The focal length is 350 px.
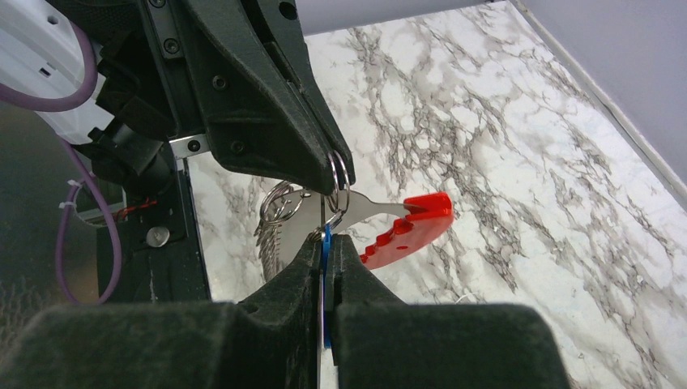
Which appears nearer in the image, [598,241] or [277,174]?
[277,174]

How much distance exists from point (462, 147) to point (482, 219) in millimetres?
125

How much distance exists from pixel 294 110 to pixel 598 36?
0.75 m

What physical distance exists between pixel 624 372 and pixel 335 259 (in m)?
0.51

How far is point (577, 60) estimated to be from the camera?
26.73 inches

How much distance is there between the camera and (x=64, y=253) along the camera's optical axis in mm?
450

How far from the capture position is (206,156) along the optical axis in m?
0.53

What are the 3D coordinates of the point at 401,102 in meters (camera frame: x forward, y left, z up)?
(0.601, -0.095, 0.162)

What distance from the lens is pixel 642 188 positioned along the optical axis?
550 mm

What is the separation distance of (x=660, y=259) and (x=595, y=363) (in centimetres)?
19.5

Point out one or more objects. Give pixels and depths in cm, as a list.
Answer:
- blue-headed key (325,247): 12.5 cm

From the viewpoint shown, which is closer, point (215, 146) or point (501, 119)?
point (215, 146)

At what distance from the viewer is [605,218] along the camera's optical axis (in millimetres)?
522

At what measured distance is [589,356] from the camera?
432 millimetres

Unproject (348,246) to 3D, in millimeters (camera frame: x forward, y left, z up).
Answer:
(126, -1, -18)

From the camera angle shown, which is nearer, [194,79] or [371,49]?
[194,79]

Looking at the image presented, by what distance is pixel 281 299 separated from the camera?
8.0cm

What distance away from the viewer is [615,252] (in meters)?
0.50
